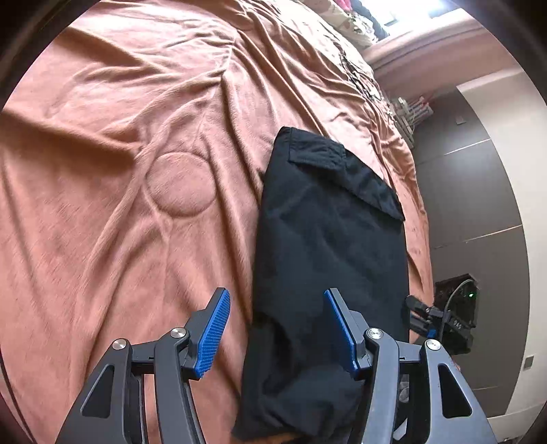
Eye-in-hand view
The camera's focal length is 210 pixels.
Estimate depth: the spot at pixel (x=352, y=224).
~20.5cm
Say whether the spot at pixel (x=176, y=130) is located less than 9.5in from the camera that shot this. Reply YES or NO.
YES
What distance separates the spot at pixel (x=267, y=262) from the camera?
~15.0cm
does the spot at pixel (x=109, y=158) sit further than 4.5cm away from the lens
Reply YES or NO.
YES
